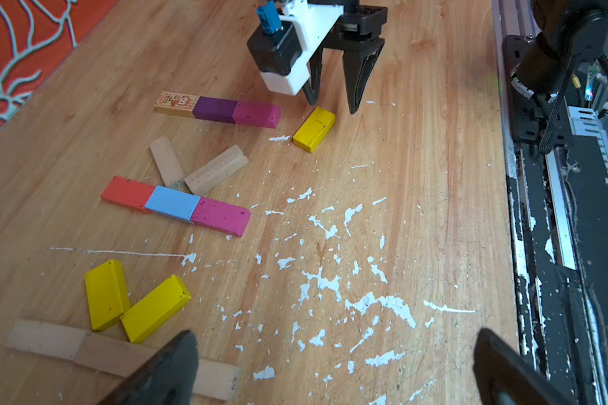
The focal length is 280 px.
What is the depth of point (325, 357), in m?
0.26
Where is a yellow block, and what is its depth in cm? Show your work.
Location: (106, 294)
Edge pixels: (103, 263), (112, 325)
Apparent size = √((112 − 103)² + (325 − 263)²) = 63 px
True size ≈ 6.2 cm
Distance from the camera = focal length × true size ÷ apparent size = 280 × 6.2 ÷ 63 = 27.6 cm
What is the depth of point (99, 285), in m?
0.29
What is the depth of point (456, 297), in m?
0.28
